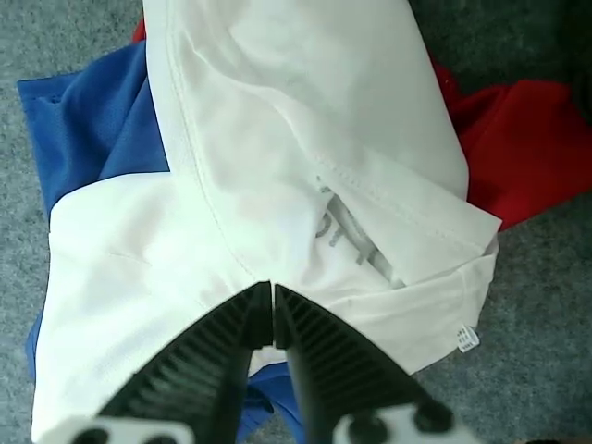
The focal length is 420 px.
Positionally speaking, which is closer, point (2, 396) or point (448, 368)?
point (448, 368)

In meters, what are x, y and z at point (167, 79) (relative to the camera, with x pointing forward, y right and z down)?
(0.187, -0.056, -0.064)

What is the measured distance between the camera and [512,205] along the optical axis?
0.618 ft

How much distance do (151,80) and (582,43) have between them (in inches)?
7.77

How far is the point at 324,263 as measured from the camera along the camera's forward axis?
178 millimetres

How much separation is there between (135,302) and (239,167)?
8.7 centimetres

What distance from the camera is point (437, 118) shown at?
170mm

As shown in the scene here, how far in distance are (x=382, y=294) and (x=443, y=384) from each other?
9.6 cm

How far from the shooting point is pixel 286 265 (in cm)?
18.1

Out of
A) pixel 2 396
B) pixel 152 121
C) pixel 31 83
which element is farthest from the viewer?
pixel 2 396

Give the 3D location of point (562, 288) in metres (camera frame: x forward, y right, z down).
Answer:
(0.217, 0.139, 0.034)

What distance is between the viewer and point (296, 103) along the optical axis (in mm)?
177

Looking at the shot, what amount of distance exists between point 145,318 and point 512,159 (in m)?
0.186

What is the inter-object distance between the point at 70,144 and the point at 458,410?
0.249 m

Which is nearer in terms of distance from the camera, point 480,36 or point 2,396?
point 480,36

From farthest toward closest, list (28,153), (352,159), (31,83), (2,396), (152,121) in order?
(2,396) > (28,153) > (31,83) > (152,121) > (352,159)

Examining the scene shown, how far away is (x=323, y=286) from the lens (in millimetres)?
180

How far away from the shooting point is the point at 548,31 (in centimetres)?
19.3

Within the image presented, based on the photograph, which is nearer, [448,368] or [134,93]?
[134,93]

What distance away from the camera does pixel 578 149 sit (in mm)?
186

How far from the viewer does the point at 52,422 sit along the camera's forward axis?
0.190m

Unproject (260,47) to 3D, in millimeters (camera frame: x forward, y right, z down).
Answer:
(186, -15, -78)

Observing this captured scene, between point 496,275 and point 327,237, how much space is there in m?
0.104
